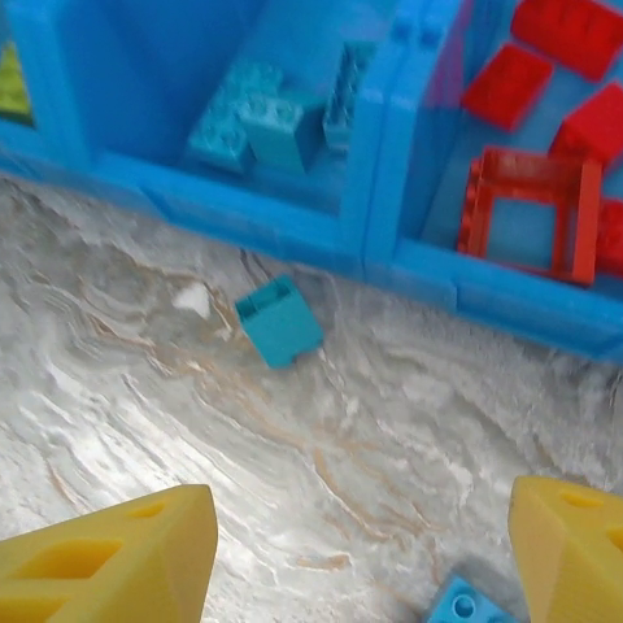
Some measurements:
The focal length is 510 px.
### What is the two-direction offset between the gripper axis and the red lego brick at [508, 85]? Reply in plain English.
It's 8.4 cm to the right and 6.7 cm up in the gripper's frame.

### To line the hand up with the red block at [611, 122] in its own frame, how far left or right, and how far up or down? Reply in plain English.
The in-plane displacement from the gripper axis to the red block at [611, 122] amounts to 12.8 cm to the right and 5.0 cm up.

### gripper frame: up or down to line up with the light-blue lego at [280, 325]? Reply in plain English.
It's down in the gripper's frame.

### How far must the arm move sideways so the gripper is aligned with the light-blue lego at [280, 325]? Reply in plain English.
My estimate is 3.6 cm to the left.

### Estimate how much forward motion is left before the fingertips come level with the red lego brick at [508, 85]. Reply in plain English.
Around 23.5 cm forward.

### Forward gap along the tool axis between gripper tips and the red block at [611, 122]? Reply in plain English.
Roughly 19.8 cm.

